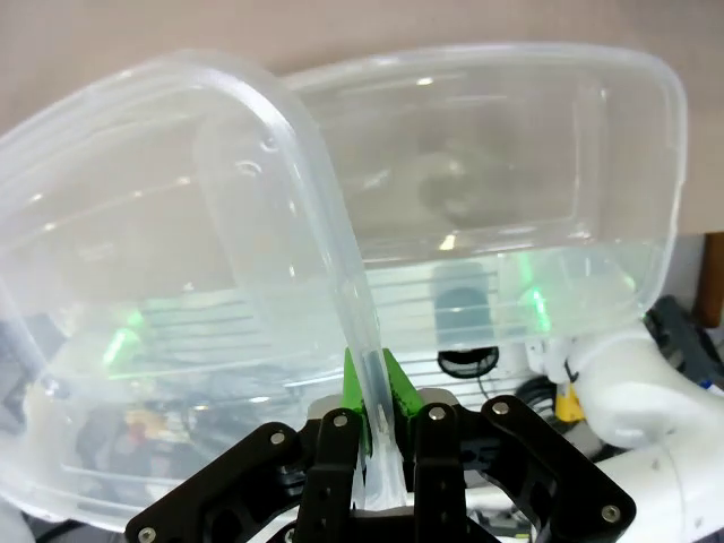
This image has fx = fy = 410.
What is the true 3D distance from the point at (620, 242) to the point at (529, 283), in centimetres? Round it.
Roughly 10 cm.
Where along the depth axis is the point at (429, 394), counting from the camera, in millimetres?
118 mm, roughly.
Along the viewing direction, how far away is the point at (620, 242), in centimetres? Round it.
Depth: 35 cm.
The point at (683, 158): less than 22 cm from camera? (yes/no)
No
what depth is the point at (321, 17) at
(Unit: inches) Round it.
Somewhere near 11 in.
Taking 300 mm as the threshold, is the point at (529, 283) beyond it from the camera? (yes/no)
Yes
